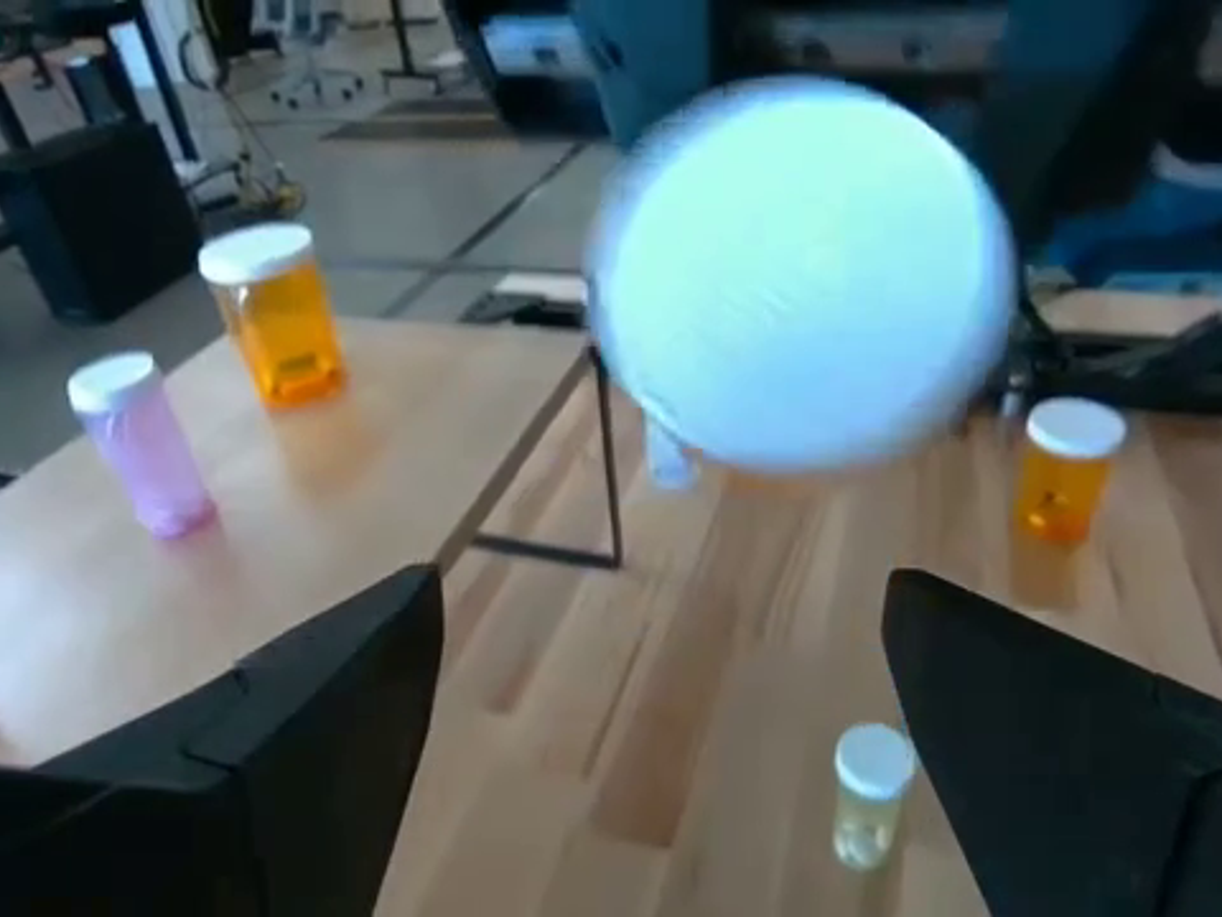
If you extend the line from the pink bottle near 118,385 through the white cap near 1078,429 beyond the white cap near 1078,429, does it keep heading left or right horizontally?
Right

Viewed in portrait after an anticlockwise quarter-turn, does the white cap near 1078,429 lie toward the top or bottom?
Top

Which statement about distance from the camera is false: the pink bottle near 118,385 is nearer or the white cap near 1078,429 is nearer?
The white cap is nearer

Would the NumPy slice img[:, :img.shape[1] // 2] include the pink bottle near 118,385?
Yes

